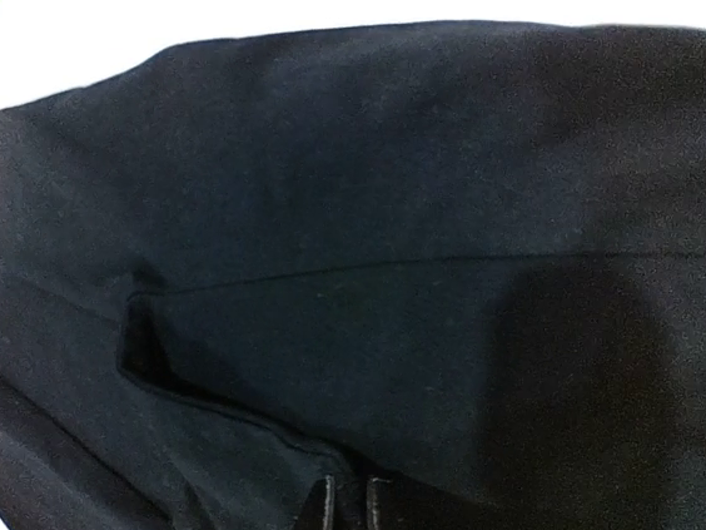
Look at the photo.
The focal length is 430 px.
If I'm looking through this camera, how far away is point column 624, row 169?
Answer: About 83 millimetres
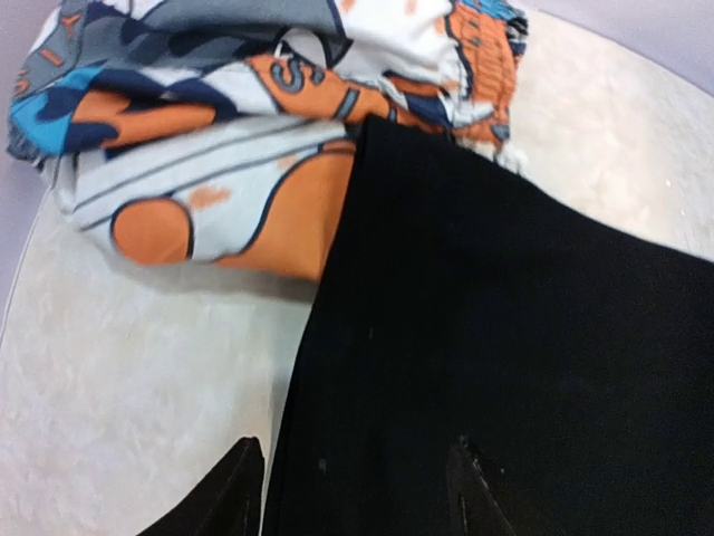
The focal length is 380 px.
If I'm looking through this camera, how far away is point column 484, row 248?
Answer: About 178 millimetres
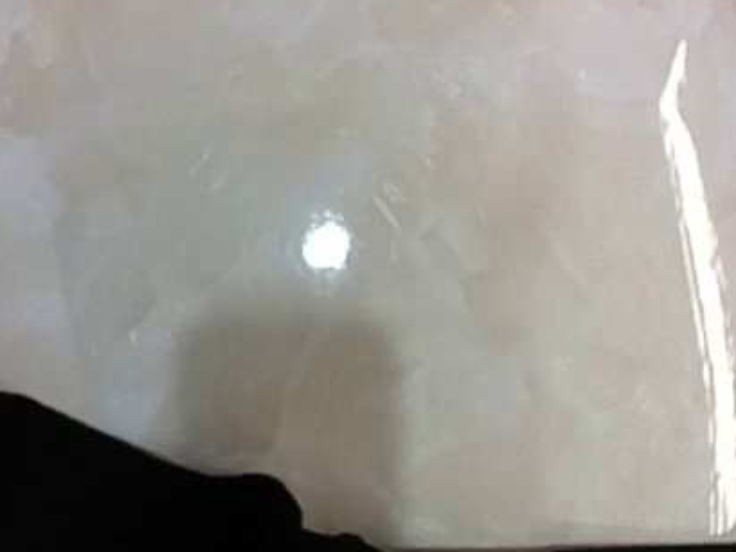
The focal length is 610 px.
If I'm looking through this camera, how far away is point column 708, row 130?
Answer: About 112 millimetres
